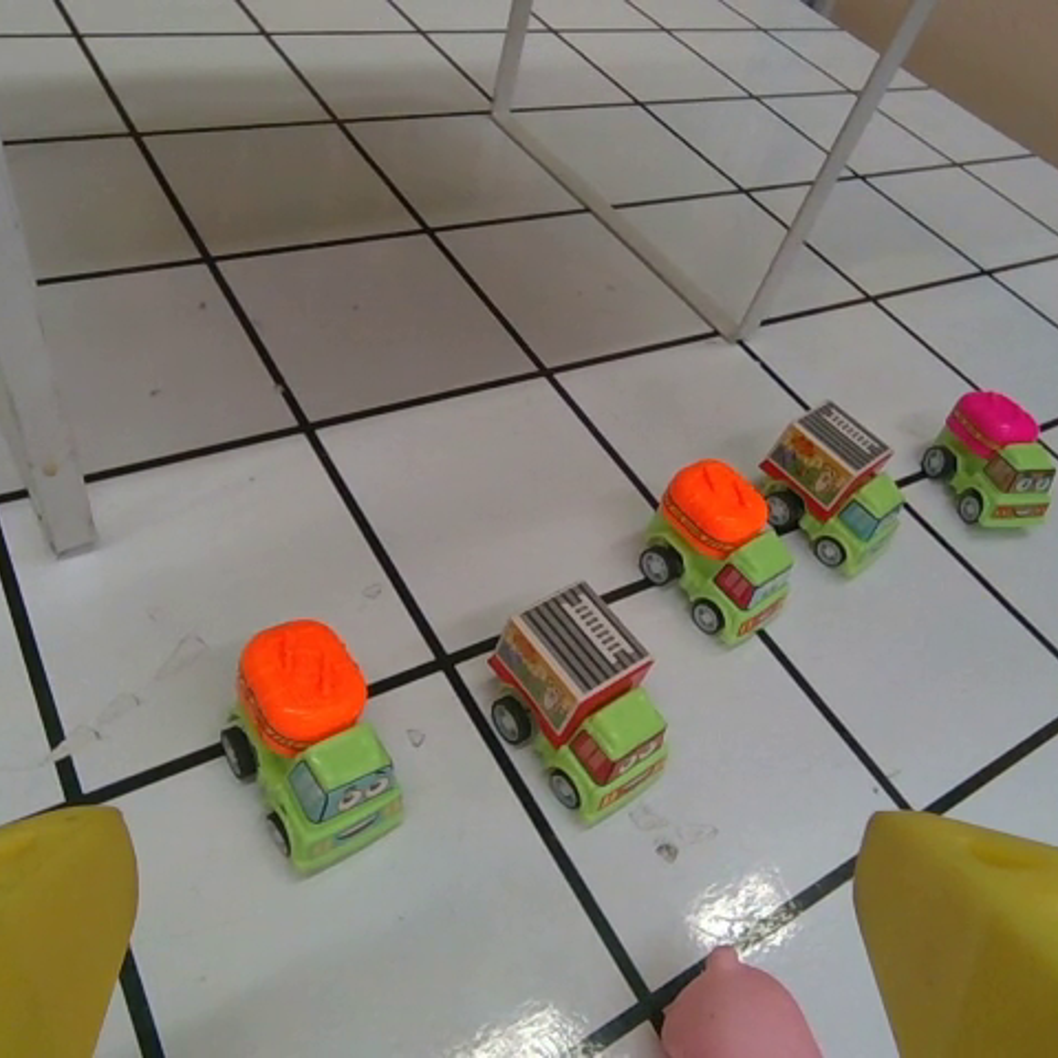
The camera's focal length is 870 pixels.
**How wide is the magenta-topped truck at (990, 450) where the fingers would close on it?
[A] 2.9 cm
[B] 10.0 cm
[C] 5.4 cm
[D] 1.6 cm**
[C]

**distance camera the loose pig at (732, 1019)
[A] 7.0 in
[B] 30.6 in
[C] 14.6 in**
[A]

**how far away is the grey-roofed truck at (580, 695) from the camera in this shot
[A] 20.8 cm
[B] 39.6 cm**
[A]

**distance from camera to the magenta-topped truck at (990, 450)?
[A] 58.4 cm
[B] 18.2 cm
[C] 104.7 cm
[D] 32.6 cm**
[D]

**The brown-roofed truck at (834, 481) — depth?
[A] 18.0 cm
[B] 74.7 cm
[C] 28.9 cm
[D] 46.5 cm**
[C]

